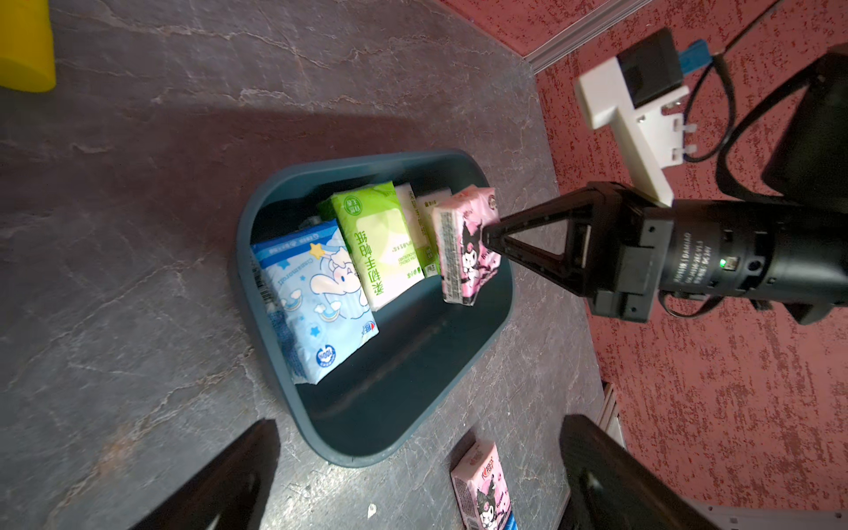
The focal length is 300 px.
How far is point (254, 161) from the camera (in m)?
0.208
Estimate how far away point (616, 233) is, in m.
0.187
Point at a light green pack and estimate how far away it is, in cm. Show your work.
Position in the image: (366, 210)
Opposite edges: (351, 190), (405, 290)
Span in the image = sqrt((405 - 351)^2 + (290 - 190)^2) = 114 px
True span: about 7.2 cm
Depth = focal length * true span / span in the image = 300 * 7.2 / 114 = 18.9 cm
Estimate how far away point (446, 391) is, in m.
0.215
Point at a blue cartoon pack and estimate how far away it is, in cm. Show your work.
Position in the image: (307, 269)
Opposite edges: (293, 234), (338, 365)
Span in the image = sqrt((338 - 293)^2 + (365 - 234)^2) = 139 px
True span: about 7.1 cm
Depth = focal length * true span / span in the image = 300 * 7.1 / 139 = 15.3 cm
